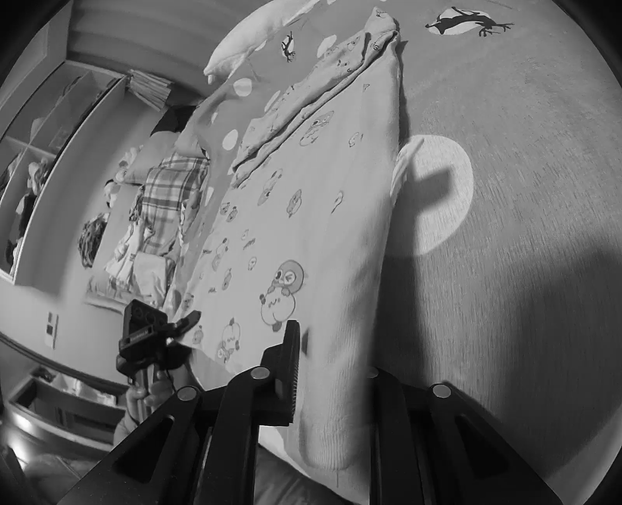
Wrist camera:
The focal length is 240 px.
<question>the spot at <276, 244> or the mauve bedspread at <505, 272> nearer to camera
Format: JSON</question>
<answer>{"answer": "mauve bedspread at <505, 272>"}</answer>
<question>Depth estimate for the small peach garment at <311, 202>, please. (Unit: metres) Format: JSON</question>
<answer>{"answer_m": 0.17}</answer>
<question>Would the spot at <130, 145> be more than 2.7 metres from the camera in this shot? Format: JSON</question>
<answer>{"answer": false}</answer>
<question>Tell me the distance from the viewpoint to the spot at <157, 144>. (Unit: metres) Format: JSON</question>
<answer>{"answer_m": 1.17}</answer>
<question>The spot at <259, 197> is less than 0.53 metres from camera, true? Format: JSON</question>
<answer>{"answer": true}</answer>
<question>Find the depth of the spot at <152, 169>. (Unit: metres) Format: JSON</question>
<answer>{"answer_m": 1.00}</answer>
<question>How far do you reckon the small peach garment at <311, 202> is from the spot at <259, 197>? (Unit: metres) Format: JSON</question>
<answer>{"answer_m": 0.12}</answer>
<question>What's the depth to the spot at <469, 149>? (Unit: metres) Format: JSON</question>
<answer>{"answer_m": 0.08}</answer>
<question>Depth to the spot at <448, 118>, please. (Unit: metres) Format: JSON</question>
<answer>{"answer_m": 0.09}</answer>
